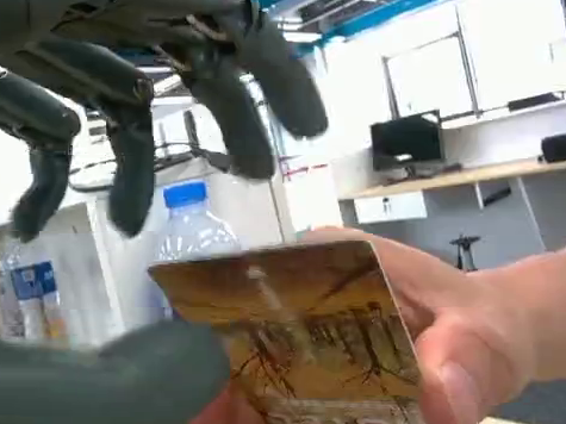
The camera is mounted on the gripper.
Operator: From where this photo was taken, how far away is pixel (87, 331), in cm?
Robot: 79.8
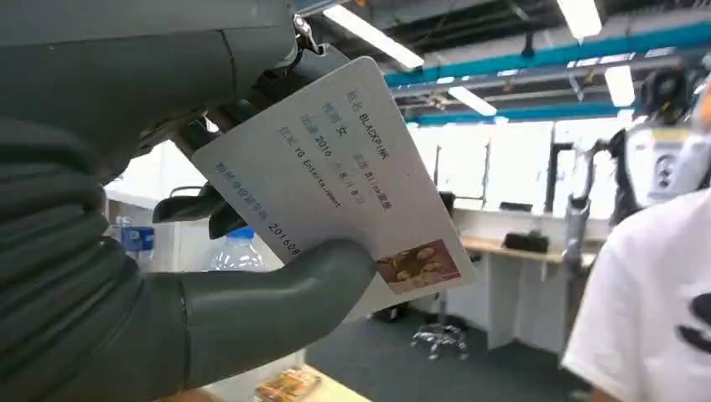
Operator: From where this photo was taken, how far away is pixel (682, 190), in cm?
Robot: 129.8
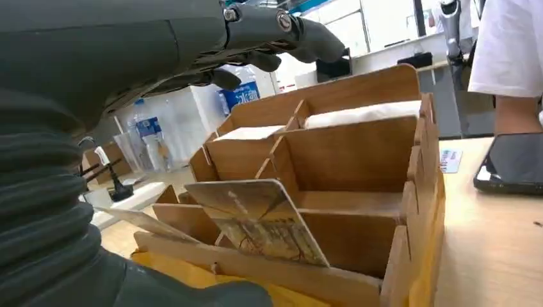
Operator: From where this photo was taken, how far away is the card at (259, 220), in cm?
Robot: 12.3
